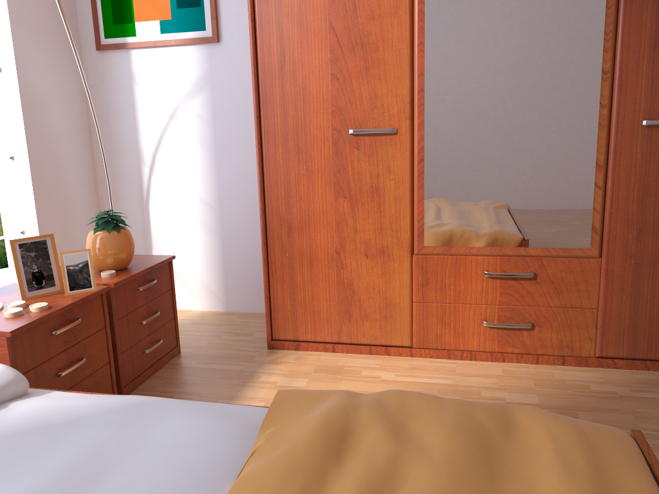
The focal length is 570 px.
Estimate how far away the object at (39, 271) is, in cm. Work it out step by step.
Endpoints: (31, 237), (43, 296)
Real span ≈ 19.2 cm
Span in the image = √((43 − 31)² + (296 − 237)²) = 60 px
Depth = focal length × real span ÷ span in the image = 570 × 19.2 ÷ 60 = 182.4 cm
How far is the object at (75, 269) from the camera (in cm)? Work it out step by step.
Endpoints: (74, 250), (81, 292)
Real span ≈ 13.6 cm
Span in the image = √((81 − 74)² + (292 − 250)²) = 43 px
Depth = focal length × real span ÷ span in the image = 570 × 13.6 ÷ 43 = 180.3 cm
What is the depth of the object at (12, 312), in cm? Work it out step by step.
Endpoints: (3, 314), (23, 311)
Real span ≈ 5.7 cm
Span in the image = √((23 − 3)² + (314 − 311)²) = 20 px
Depth = focal length × real span ÷ span in the image = 570 × 5.7 ÷ 20 = 162.4 cm
